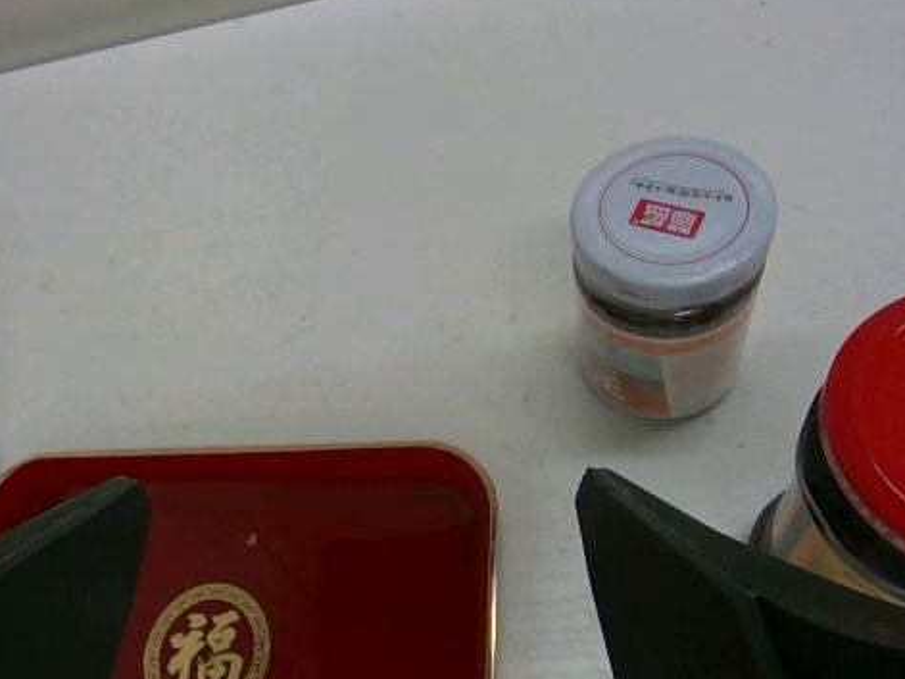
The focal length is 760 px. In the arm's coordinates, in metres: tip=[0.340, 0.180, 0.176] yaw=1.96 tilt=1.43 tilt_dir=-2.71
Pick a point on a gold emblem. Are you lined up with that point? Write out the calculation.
Gold emblem: at (210, 641)
Where the gripper would land, going straight down: (484, 647)
Gap right in the picture ≈ -0.114 m
Gap up in the picture ≈ 0.013 m
Picture right, in the arm's axes = (cos(yaw), sin(yaw)) = (cos(1.96), sin(1.96)) = (-0.379, 0.925)
Picture up, in the arm's axes = (-sin(yaw), cos(yaw)) = (-0.925, -0.379)
Move = gap right × picture right + gap up × picture up = -0.114 × (-0.379, 0.925) + 0.013 × (-0.925, -0.379) = (0.031, -0.110) m
New position = tip + move = (0.340, 0.180) + (0.031, -0.110) = (0.371, 0.070) m
Length of the move = √(0.031² + (-0.110)²) = 0.114 m
Lined up (within 0.02 m)? 0.114 ≥ 0.02, so no
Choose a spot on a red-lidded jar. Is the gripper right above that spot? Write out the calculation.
Red-lidded jar: at (888, 510)
Where the gripper would land, going straight down: (484, 647)
Gap right in the picture ≈ 0.098 m
Gap up in the picture ≈ -0.006 m (measured in the arm's xy plane; from this camera angle, the point appears above the landing spot)
Picture right, in the arm's axes = (cos(yaw), sin(yaw)) = (cos(1.96), sin(1.96)) = (-0.379, 0.925)
Picture up, in the arm's axes = (-sin(yaw), cos(yaw)) = (-0.925, -0.379)
Move = gap right × picture right + gap up × picture up = 0.098 × (-0.379, 0.925) + (-0.006) × (-0.925, -0.379) = (-0.032, 0.093) m
New position = tip + move = (0.340, 0.180) + (-0.032, 0.093) = (0.308, 0.273) m
Length of the move = √((-0.032)² + 0.093²) = 0.098 m
Lined up (within 0.02 m)? 0.098 ≥ 0.02, so no
